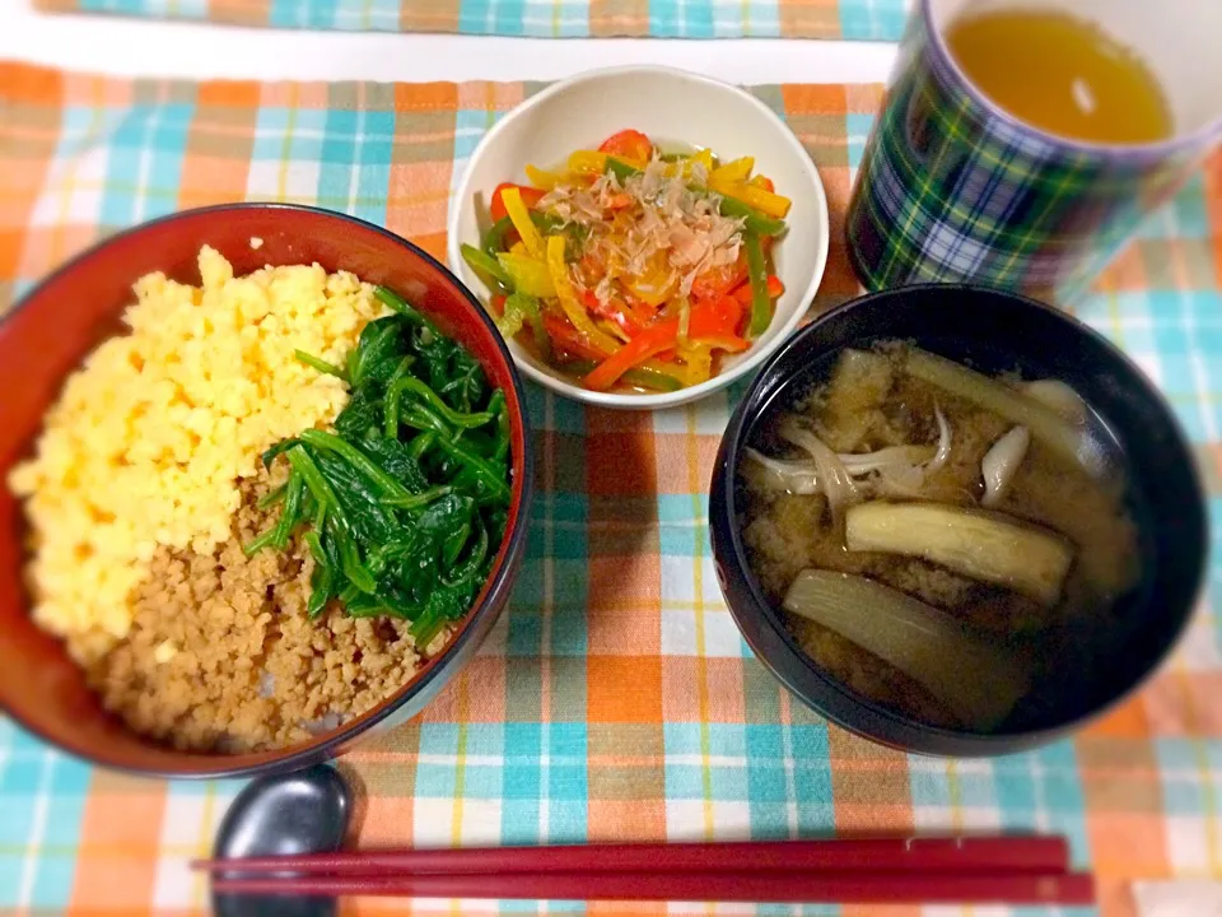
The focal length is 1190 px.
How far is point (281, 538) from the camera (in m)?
0.301
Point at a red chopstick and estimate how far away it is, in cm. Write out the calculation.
Location: (696, 890)
Edges: (213, 884), (1091, 890)
Apparent size = √((1091 − 213)² + (890 − 884)²) = 878 px
Actual size ≈ 20.9 cm
Depth = focal length × actual size / apparent size = 1190 × 20.9 / 878 = 28.3 cm
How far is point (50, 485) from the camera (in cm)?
28.3
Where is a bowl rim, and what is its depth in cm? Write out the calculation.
Location: (782, 642)
Edges: (717, 566), (1209, 547)
Apparent size = √((1209 − 717)² + (566 − 547)²) = 492 px
Actual size ≈ 11.6 cm
Depth = focal length × actual size / apparent size = 1190 × 11.6 / 492 = 28.1 cm
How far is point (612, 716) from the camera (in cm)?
32.0
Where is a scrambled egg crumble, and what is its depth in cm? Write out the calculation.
Location: (175, 431)
Edges: (33, 614), (312, 266)
Apparent size = √((312 − 33)² + (614 − 266)²) = 446 px
Actual size ≈ 11.1 cm
Depth = focal length × actual size / apparent size = 1190 × 11.1 / 446 = 29.6 cm
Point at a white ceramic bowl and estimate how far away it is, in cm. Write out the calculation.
Location: (662, 122)
Edges: (484, 138), (828, 234)
Apparent size = √((828 − 484)² + (234 − 138)²) = 357 px
Actual size ≈ 10.8 cm
Depth = focal length × actual size / apparent size = 1190 × 10.8 / 357 = 36.0 cm
